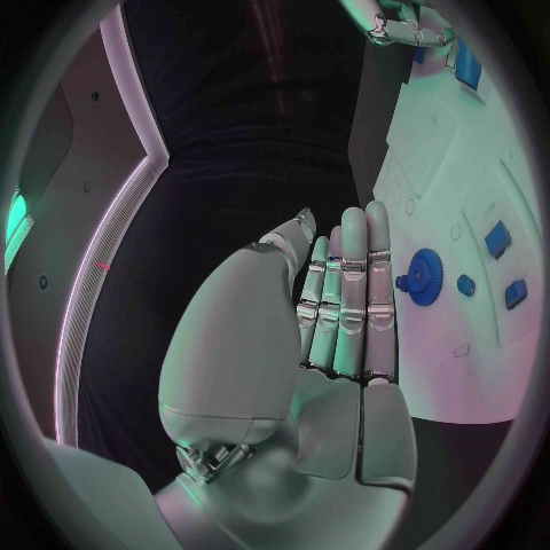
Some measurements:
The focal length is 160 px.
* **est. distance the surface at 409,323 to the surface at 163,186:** 1.606 m
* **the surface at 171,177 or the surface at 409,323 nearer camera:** The surface at 409,323
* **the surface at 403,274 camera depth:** 0.200 m
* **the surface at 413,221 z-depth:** 0.178 m
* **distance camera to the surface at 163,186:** 1.038 m
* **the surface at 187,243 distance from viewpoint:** 0.757 m
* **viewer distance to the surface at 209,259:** 0.700 m
